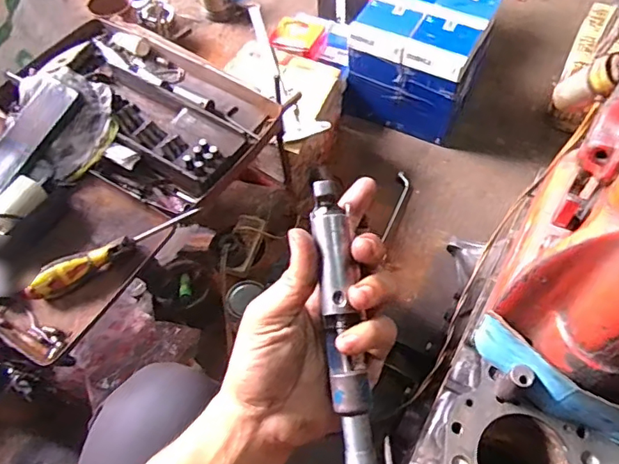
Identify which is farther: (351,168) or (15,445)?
(351,168)

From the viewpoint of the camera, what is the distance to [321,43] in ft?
3.758

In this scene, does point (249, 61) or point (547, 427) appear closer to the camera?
point (547, 427)

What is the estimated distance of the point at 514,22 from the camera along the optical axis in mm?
1354

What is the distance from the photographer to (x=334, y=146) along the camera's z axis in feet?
3.795

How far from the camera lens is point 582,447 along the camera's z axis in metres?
0.497

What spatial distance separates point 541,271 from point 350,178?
2.242 feet

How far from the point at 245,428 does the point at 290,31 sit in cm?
95.9

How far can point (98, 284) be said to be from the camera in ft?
1.912

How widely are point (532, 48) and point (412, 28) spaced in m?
0.478

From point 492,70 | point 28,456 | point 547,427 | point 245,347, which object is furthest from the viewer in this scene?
point 492,70

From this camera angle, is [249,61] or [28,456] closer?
[28,456]

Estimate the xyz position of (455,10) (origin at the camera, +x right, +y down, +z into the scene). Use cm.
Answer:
(28.9, -43.4, 101.3)

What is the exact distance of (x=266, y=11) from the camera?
4.705 feet

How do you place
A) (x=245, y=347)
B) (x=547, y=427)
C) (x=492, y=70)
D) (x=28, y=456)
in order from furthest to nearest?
(x=492, y=70), (x=28, y=456), (x=547, y=427), (x=245, y=347)

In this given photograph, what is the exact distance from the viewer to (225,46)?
1318mm

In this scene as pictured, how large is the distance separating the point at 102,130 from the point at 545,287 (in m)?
0.534

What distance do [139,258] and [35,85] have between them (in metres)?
0.289

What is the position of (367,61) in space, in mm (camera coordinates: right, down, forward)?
(119, -344, 1043)

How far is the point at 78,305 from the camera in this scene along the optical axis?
0.580 meters

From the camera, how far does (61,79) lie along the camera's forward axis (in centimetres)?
67.1

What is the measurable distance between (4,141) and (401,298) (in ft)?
2.170

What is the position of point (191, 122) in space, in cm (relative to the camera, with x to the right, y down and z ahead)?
(-14.7, -13.7, 65.8)
